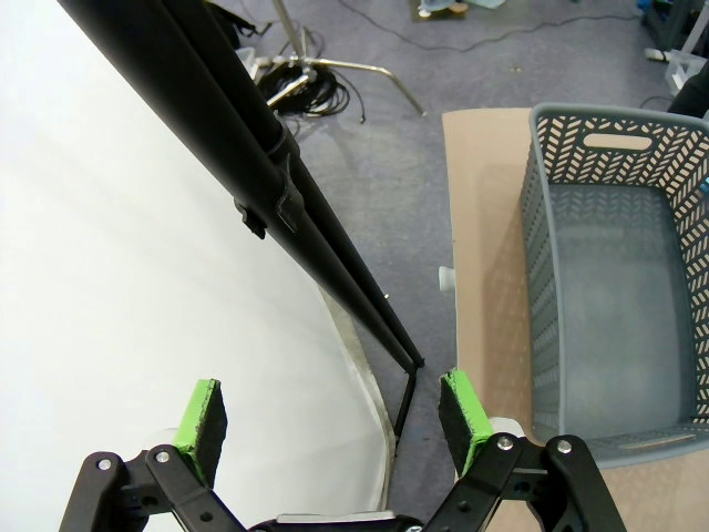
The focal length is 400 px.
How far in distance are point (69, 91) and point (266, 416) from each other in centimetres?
53.3

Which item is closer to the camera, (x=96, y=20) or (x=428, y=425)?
(x=96, y=20)

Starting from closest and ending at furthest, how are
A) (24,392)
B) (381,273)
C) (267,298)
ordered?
(24,392) → (267,298) → (381,273)

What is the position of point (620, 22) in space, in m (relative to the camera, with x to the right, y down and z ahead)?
(1.488, -1.364, 1.558)

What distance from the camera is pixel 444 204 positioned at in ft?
4.62

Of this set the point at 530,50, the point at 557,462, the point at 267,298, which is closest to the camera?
the point at 557,462

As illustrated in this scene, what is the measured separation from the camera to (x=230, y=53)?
6.14 inches

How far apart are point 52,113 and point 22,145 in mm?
96

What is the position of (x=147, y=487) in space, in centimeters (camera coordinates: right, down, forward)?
(-5.1, 5.4, 8.1)

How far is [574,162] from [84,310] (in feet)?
1.64

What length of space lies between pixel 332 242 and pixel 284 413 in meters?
0.38

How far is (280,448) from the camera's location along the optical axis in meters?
0.53

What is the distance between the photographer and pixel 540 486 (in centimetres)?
8.6

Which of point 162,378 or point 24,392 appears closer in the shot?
point 24,392

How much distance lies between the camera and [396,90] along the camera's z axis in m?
1.64

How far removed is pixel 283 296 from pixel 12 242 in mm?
699

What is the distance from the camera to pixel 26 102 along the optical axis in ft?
0.99

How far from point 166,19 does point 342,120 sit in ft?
5.37

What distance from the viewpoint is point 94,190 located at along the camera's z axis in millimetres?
386

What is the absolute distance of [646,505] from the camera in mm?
281

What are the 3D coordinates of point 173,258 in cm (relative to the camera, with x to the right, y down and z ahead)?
(-24.3, -1.3, 50.9)

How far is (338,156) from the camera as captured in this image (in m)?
1.58

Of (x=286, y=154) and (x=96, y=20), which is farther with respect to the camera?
(x=286, y=154)
